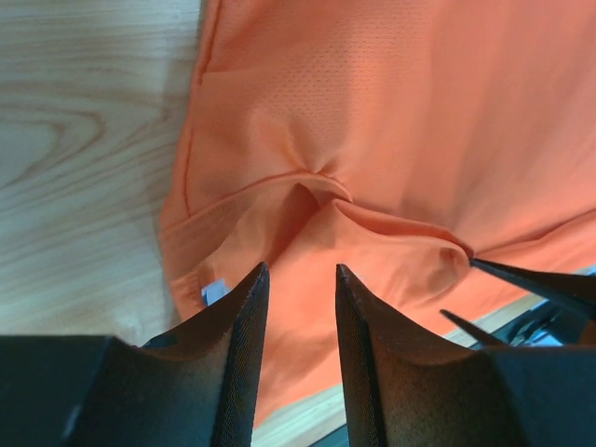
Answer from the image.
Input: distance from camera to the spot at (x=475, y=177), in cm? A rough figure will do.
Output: 22 cm
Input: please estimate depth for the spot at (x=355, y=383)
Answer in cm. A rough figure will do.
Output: 9 cm
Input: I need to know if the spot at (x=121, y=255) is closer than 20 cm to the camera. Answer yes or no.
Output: yes
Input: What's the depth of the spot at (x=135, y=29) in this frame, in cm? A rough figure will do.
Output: 9 cm
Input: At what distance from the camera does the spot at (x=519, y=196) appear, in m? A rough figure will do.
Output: 0.27 m
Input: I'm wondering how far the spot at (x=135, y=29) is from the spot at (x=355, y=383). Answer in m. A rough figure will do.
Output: 0.11 m
